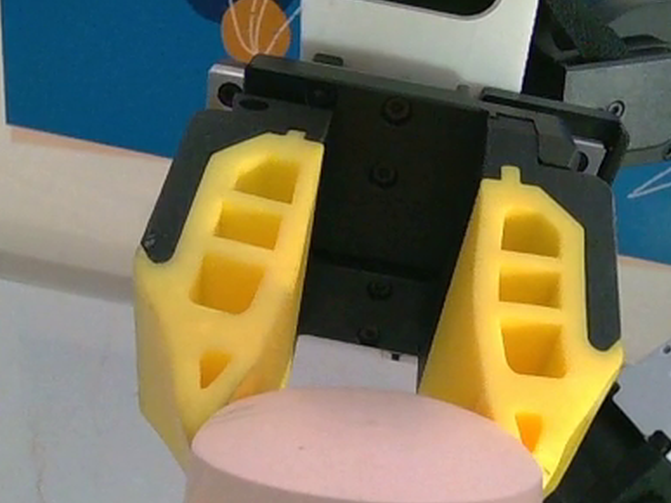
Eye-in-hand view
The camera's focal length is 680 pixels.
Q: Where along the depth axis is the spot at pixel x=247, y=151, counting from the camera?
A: roughly 126 millimeters
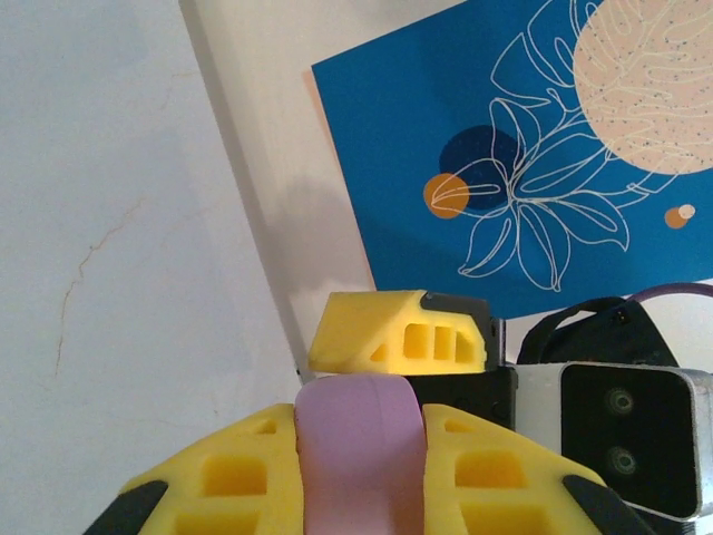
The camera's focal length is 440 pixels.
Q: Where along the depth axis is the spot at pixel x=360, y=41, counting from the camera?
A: roughly 591 millimeters
